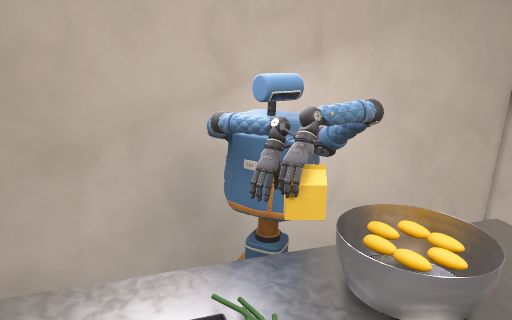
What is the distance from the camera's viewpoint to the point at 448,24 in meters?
2.962

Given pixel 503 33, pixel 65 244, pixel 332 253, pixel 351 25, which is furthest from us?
pixel 503 33

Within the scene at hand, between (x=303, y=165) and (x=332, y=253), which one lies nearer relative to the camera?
(x=303, y=165)

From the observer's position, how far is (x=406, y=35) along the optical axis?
112.46 inches

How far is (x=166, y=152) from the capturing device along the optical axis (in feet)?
8.078

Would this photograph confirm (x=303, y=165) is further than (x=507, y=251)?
No

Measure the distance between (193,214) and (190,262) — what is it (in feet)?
1.122

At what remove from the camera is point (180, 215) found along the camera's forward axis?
2.609 meters

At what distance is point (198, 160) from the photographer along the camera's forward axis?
2551 millimetres

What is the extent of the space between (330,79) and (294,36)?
387 millimetres

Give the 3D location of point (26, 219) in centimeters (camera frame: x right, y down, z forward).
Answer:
(-126.3, 32.7, 227.7)

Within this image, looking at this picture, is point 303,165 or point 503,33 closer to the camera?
point 303,165

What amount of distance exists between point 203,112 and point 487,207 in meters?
2.743

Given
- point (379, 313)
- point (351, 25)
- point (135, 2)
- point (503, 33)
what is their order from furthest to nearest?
point (503, 33), point (351, 25), point (135, 2), point (379, 313)

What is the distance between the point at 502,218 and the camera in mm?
3541

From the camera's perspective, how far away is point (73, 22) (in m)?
2.096

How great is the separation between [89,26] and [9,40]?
37.7 cm

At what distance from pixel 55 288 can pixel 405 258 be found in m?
2.063

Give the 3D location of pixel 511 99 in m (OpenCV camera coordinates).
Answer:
(2.096, -0.496, 3.396)

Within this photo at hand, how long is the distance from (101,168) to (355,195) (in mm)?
1792

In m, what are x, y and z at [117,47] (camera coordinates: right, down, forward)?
(-0.737, -0.599, 2.204)

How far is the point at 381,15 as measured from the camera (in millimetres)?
2740

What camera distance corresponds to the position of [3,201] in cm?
220.9
